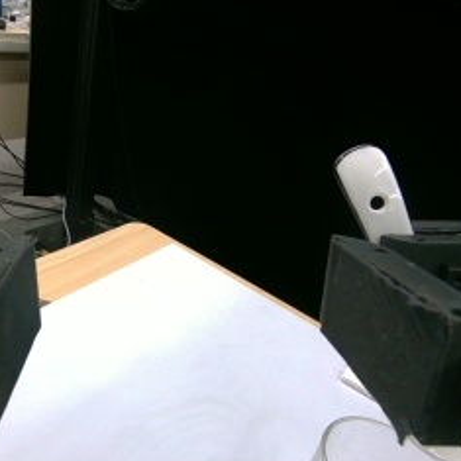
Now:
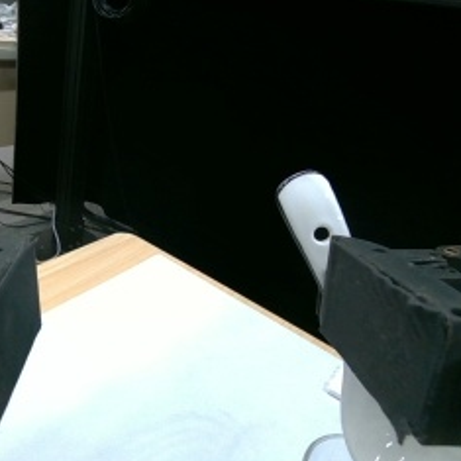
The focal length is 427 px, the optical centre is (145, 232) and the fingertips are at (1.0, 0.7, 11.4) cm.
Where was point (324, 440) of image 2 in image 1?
[341, 422]
